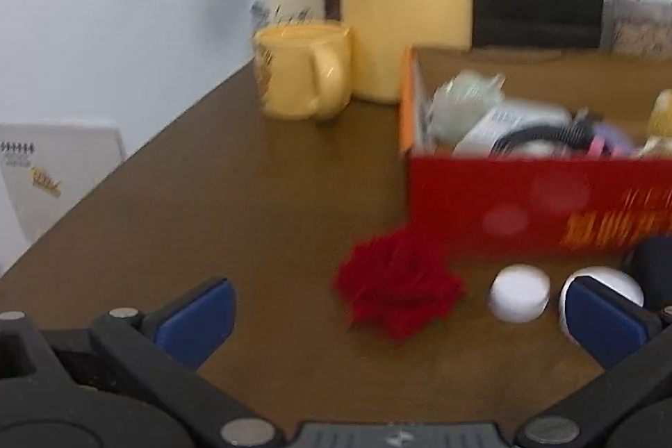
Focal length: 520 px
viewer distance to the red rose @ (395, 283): 235 mm.
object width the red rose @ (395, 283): 51 mm.
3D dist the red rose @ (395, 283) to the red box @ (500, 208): 71 mm.
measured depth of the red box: 268 mm.
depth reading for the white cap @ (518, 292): 251 mm.
